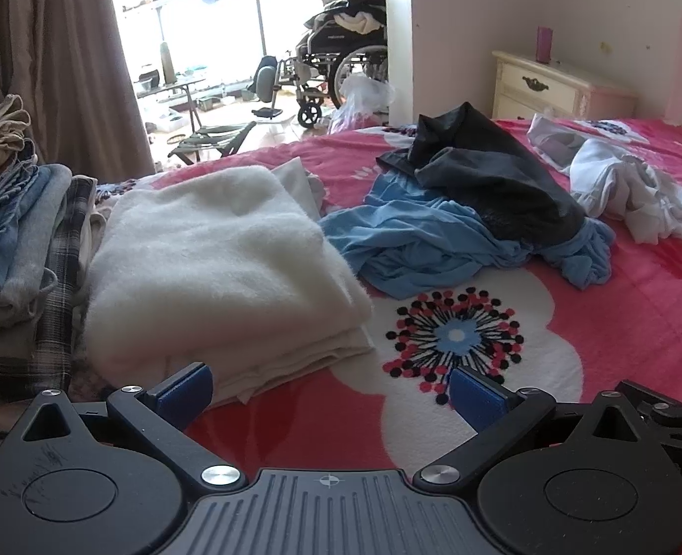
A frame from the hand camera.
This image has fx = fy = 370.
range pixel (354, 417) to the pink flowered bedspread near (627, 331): 0.29m
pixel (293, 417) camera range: 0.27m
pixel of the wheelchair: (339, 58)
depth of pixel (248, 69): 2.48m
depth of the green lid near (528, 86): no green lid in view
